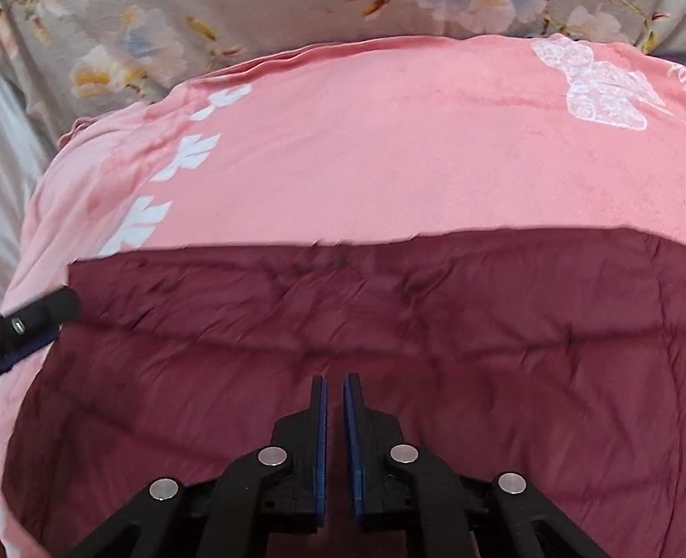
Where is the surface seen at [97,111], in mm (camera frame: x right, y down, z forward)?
(-533, -380, 562)

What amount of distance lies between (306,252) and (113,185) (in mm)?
437

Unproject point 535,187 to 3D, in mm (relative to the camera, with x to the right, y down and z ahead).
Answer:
(157, -76, 247)

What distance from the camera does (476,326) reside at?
0.455 feet

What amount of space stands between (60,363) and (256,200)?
23.8 cm

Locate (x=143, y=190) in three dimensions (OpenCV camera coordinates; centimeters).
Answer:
(-28.9, -13.4, 43.8)

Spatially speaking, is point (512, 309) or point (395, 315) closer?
point (512, 309)

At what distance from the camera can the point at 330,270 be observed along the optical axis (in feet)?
0.638

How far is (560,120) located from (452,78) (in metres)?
0.148

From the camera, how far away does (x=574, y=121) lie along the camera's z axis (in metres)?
0.287

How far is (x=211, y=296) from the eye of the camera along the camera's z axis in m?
0.199

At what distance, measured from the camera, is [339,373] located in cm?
14.9

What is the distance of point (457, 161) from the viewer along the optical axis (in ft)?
0.954

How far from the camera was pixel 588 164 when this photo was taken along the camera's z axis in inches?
9.71

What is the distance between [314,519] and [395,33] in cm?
60.8

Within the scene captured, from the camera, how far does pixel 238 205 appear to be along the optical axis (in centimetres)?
34.5

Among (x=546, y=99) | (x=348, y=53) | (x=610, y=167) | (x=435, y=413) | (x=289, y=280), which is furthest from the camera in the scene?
(x=348, y=53)

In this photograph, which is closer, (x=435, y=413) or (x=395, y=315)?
(x=435, y=413)

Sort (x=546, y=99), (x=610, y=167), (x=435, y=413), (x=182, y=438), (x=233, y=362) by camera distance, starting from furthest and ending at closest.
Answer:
(x=546, y=99) > (x=610, y=167) > (x=233, y=362) > (x=182, y=438) > (x=435, y=413)

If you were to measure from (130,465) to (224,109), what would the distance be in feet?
1.737

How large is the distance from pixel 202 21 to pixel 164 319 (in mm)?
534

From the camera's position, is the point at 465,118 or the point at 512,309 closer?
the point at 512,309

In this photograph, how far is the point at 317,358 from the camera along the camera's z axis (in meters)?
0.159
